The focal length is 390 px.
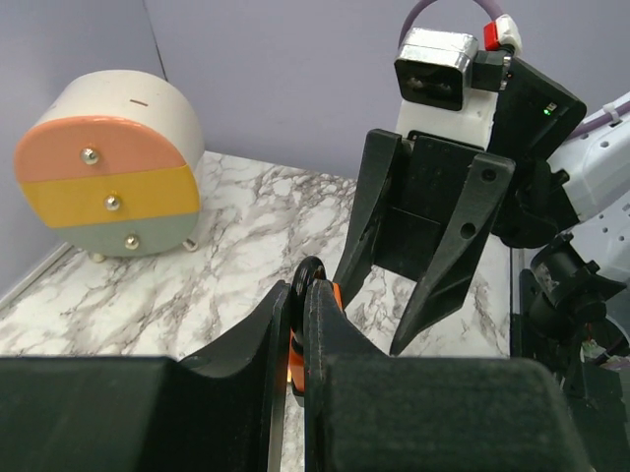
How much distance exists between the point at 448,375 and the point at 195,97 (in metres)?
0.923

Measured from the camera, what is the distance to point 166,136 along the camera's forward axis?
19.95 inches

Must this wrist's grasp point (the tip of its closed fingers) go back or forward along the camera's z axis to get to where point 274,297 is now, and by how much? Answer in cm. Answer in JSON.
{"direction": "back", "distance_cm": 2.7}

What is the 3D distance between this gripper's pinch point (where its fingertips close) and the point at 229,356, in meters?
0.073

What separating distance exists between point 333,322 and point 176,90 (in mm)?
616

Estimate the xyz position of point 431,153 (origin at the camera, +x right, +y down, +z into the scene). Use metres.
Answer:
(0.070, -0.054, 0.239)

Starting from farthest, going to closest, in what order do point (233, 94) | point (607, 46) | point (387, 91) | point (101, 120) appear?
point (233, 94) → point (387, 91) → point (607, 46) → point (101, 120)

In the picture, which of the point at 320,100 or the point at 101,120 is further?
the point at 320,100

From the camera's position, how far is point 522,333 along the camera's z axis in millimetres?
522

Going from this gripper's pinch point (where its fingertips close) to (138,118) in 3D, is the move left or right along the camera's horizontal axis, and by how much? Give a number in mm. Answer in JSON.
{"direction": "left", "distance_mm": 224}

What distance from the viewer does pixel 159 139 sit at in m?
0.498

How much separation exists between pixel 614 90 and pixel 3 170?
927 millimetres

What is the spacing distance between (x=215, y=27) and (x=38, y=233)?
48.4cm

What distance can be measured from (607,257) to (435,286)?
308mm

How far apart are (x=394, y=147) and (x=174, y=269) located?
0.488 metres

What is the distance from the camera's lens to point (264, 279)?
0.608 metres

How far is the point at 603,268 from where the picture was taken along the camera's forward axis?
0.410 meters

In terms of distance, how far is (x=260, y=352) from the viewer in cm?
8.0

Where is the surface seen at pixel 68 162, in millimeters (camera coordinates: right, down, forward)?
(-324, -102, 495)

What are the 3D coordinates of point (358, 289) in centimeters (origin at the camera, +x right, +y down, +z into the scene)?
(2.7, 3.3, 26.1)

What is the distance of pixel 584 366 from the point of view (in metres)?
0.494

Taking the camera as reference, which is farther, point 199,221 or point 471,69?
point 199,221

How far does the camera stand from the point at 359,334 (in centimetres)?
9.1

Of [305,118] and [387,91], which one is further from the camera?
[305,118]

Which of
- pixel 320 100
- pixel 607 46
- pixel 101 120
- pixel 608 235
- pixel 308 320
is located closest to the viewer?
pixel 308 320

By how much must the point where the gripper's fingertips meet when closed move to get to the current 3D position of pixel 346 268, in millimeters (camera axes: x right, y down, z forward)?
(24, -2, 81)

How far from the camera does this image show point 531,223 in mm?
318
